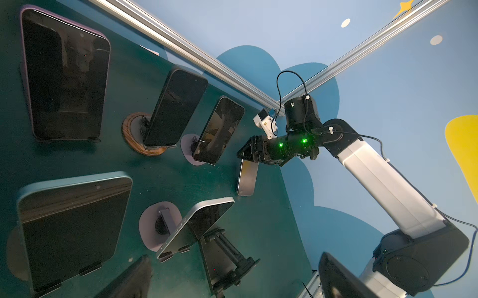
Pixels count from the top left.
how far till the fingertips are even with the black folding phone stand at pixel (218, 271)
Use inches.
6.8 inches

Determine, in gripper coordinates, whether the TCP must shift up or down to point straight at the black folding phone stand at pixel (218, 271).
Down

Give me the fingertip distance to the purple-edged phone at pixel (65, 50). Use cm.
26.5 centimetres

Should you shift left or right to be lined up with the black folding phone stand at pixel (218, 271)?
Left

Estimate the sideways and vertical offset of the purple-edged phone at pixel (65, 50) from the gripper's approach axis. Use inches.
Left: 7.2 inches, up: 4.4 inches

